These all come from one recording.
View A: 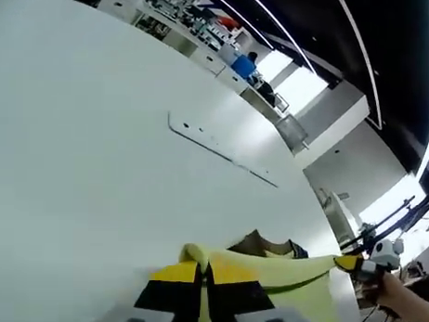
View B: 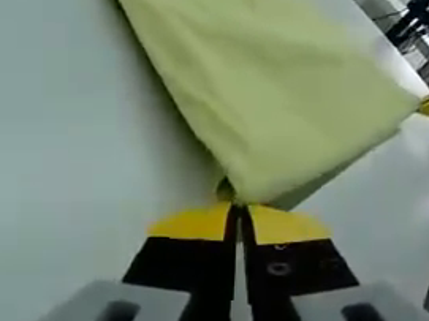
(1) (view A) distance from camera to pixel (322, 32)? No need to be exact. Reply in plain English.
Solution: The depth is 2.92 m.
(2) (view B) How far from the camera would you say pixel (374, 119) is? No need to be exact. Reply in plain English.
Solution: 0.28 m, roughly.
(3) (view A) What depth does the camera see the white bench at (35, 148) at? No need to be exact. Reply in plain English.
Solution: Maybe 0.10 m.
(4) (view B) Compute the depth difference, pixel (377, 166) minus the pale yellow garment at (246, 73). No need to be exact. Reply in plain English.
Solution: Looks like 0.06 m.
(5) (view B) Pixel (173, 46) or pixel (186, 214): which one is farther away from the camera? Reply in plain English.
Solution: pixel (173, 46)
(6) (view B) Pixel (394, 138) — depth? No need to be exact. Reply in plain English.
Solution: Roughly 0.33 m.
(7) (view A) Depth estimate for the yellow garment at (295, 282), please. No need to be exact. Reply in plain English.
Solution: Depth: 0.19 m.
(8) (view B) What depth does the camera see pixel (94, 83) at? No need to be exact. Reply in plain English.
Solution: Depth: 0.14 m.
